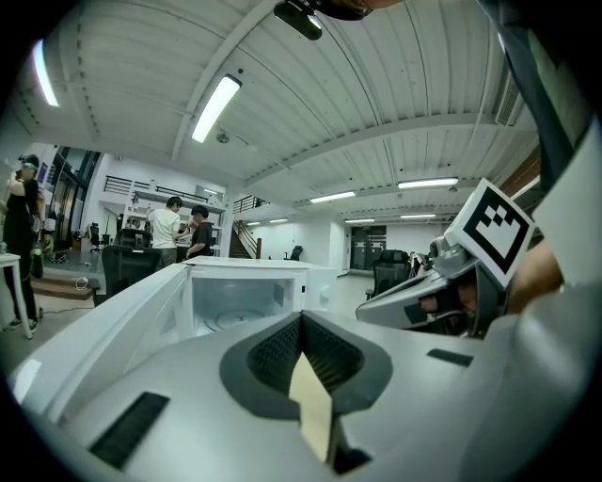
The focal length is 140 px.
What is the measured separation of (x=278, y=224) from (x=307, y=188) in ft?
6.95

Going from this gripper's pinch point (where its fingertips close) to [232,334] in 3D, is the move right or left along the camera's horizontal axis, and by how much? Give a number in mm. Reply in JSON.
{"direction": "left", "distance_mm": 43}

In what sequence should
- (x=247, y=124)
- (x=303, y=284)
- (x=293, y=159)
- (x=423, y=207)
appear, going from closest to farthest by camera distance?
(x=303, y=284)
(x=247, y=124)
(x=293, y=159)
(x=423, y=207)

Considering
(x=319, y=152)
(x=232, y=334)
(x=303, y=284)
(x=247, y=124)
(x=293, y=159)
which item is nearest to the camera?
(x=232, y=334)

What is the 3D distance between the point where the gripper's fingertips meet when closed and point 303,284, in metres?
0.34

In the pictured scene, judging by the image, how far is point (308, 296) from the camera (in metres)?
0.43

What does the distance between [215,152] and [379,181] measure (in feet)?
12.48

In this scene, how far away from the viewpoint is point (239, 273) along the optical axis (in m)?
0.35

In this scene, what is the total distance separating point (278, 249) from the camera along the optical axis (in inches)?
213.63

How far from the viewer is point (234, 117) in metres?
1.56

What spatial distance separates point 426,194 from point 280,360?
16.377 feet

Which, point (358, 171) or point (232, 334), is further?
point (358, 171)

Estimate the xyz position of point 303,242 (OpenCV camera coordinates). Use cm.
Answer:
(9.8, 4.8, 522.0)

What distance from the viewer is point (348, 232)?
529.8 cm

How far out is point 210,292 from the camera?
0.52m

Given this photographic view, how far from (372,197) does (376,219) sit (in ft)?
4.20

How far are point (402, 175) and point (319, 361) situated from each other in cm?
385.3

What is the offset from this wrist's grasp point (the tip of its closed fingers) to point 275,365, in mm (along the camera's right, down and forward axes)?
(-23, 21, -42)

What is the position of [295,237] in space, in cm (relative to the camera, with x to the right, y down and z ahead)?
(-18.3, -12.9, 532.3)

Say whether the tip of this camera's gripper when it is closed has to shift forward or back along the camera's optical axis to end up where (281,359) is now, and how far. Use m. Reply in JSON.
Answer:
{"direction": "back", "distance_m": 0.035}

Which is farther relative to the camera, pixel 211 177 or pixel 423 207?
pixel 423 207

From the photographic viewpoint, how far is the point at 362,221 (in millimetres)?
5082

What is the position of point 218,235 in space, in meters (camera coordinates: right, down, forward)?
(-1.996, -0.129, 3.180)

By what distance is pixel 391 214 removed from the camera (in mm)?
4607

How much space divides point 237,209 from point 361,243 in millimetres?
5114

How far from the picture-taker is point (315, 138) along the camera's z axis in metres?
2.07

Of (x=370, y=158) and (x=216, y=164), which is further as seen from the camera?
(x=216, y=164)
